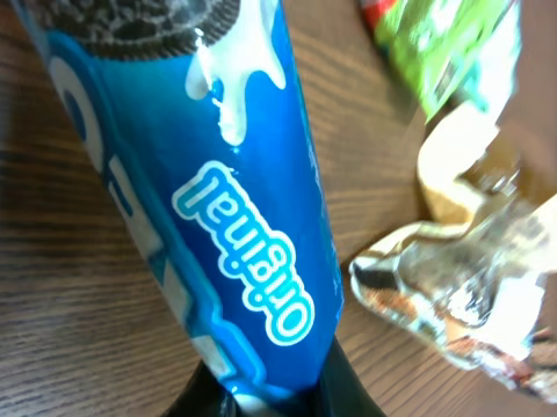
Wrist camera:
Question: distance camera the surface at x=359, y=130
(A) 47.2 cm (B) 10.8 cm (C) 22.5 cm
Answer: (C) 22.5 cm

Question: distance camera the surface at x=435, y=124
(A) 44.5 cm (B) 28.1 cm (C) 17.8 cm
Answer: (B) 28.1 cm

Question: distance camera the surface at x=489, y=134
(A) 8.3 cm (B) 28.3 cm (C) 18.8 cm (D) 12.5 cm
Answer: (B) 28.3 cm

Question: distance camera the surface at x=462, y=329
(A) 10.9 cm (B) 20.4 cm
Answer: (B) 20.4 cm

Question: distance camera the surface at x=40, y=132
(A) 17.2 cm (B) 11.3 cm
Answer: (B) 11.3 cm

